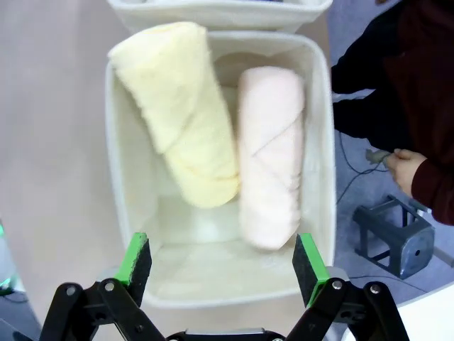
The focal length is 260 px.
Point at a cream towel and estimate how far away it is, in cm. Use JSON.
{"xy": [269, 149], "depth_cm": 27.4}
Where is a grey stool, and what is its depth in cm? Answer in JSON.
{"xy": [390, 238], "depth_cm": 110.3}
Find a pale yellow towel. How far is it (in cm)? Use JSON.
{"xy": [181, 106], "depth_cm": 20.4}
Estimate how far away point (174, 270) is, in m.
0.316
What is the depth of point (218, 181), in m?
0.283
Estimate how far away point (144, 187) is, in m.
0.307
